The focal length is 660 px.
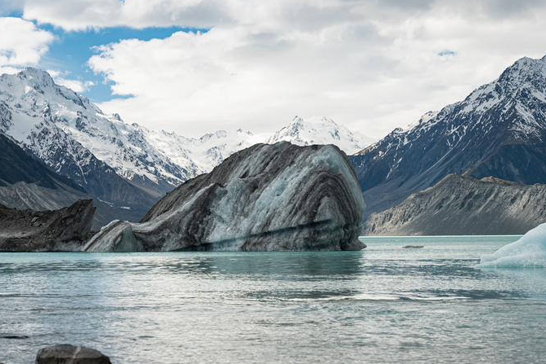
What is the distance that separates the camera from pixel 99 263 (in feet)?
181

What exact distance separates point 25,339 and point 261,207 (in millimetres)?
60563

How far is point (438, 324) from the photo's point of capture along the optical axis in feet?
57.8

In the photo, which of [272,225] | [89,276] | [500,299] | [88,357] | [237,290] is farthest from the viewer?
[272,225]

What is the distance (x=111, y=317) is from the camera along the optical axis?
20569 millimetres

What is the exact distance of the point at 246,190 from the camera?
79.5 meters

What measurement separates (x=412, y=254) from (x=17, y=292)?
5217 cm

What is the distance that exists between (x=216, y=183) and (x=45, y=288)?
48.5 metres

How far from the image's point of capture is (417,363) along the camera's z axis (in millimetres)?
12452

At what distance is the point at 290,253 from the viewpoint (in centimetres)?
7329

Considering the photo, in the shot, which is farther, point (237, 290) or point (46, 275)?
point (46, 275)

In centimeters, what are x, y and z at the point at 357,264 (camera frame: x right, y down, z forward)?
(654, 636, 5088)

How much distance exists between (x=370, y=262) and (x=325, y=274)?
609 inches

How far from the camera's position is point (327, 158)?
76453mm

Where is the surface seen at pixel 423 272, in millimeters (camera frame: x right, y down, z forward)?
(9465, 5685, 41159)

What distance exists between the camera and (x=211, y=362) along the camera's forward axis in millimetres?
13123

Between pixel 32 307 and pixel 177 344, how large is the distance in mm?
10398

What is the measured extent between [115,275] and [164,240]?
3989 centimetres

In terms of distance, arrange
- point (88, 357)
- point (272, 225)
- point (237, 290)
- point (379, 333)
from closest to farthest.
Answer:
1. point (88, 357)
2. point (379, 333)
3. point (237, 290)
4. point (272, 225)

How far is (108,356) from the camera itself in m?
14.1

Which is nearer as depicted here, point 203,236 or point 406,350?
point 406,350

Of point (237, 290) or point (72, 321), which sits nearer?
point (72, 321)

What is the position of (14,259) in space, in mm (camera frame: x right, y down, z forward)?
(-24917, 7506, 65678)
